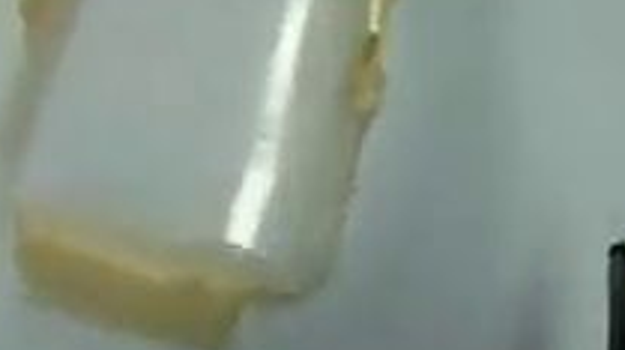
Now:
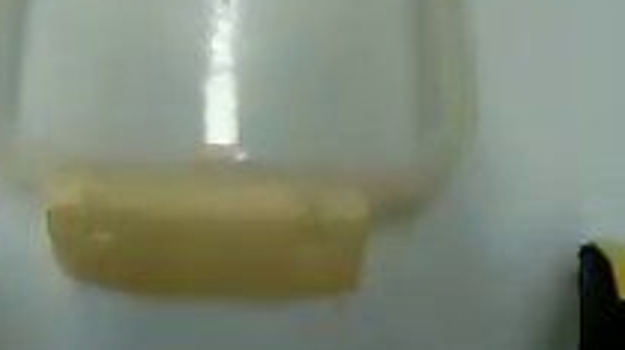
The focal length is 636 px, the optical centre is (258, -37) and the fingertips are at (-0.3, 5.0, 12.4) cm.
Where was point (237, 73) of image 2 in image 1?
[184, 171]
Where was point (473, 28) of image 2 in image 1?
[365, 181]
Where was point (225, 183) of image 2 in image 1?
[145, 249]
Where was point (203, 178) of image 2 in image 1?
[131, 242]
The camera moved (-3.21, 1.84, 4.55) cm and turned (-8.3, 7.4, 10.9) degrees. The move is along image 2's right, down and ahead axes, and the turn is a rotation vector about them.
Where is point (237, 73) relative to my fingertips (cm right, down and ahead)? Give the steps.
In image 1: (184, 171)
Lens distortion: small
Corrected for the turn = (184, 171) rotated by (8.3, -7.4, -10.9) degrees = (136, 94)
Disparity in x = 136 - 237 = -101 px
Pixels from centre = 136 - 258 = -122 px
Depth = (focal length × move right - pixels from centre × move ahead) / disparity = (636 × (-3.21) - (-122) × 4.55) / (-101) = (-2041.56 - (-555.1)) / (-101) = -1486.46 / (-101) = 14.7 cm
Right of the camera = (x - centre x) × depth / focal length = (237 - 258) × 14.7 / 636 = -0.5 cm
Down from the camera = (y - centre y) × depth / focal length = (73 - (-37)) × 14.7 / 636 = 2.5 cm
Offset = (right, down, depth) - fingertips = (-0.5, 2.5, 14.7) - (-0.3, 5.0, 12.4) = (-0.2, -2.5, 2.3) cm
Between the fingers? no
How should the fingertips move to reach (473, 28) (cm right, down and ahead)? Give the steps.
In image 1: (365, 181)
Lens distortion: noticeable, but triangulation still works here
Corrected for the turn = (365, 181) rotated by (8.3, -7.4, -10.9) degrees = (309, 65)
Disparity in x = 309 - 473 = -164 px
Pixels from centre = 309 - 258 = 51 px
Depth = (focal length × move right - pixels from centre × move ahead) / disparity = (636 × (-3.21) - 51 × 4.55) / (-164) = (-2041.56 - 232.05) / (-164) = -2273.61 / (-164) = 13.9 cm
Right of the camera ≈ 4.9 cm
Down from the camera ≈ 1.5 cm
Offset = (right, down, depth) - fingertips = (4.9, 1.5, 13.9) - (-0.3, 5.0, 12.4) = (5.2, -3.5, 1.5) cm
Between the fingers? no
